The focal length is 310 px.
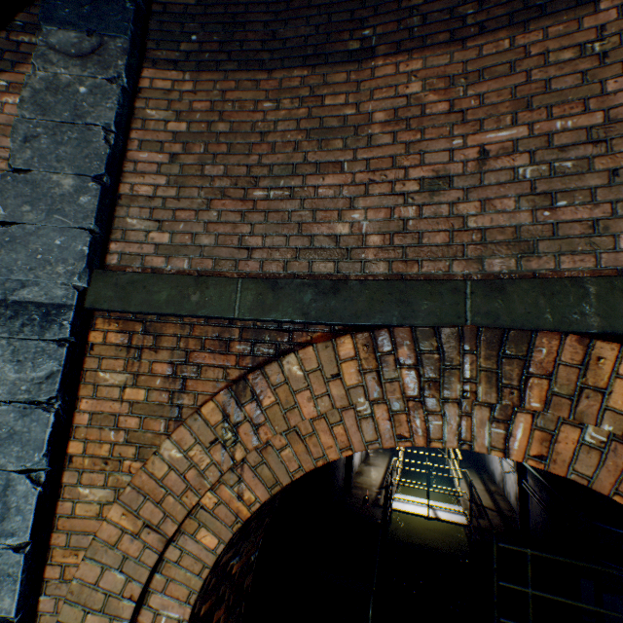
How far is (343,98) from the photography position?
228 cm

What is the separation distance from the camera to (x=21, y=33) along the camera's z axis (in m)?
2.49

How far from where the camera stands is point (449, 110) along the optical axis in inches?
80.7

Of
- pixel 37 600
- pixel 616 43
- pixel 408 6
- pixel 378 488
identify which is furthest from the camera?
pixel 378 488

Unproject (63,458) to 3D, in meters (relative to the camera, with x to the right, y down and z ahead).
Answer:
(-1.61, 0.96, 2.03)

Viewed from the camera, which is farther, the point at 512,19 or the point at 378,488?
the point at 378,488

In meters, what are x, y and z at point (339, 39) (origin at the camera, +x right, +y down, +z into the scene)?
(0.21, -2.08, 2.38)

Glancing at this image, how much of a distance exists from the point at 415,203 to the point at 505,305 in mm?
832

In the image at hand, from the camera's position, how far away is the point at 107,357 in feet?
7.05

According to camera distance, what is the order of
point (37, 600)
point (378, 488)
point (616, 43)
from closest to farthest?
point (616, 43) < point (37, 600) < point (378, 488)

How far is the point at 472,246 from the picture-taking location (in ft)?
6.10

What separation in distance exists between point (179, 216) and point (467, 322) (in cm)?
207

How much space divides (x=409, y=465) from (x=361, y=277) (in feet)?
52.1

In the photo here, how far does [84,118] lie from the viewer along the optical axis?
2.22 m

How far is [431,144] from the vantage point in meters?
2.04

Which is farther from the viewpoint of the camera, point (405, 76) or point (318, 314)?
point (405, 76)

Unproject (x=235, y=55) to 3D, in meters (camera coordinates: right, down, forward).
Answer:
(-0.61, -2.05, 2.50)

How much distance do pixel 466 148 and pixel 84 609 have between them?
11.7ft

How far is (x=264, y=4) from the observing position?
2559mm

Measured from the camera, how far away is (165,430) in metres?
2.05

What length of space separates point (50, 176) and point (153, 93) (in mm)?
1027

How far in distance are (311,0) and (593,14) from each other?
1.93 m
